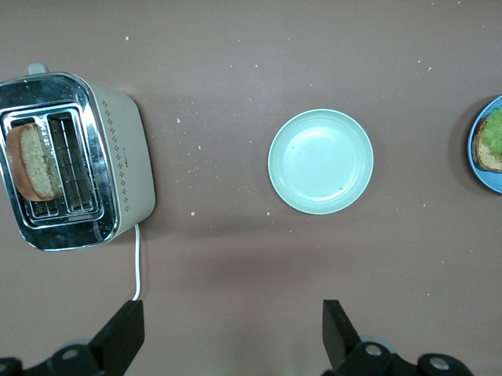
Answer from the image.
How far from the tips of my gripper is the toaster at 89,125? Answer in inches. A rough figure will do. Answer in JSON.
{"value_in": 14}
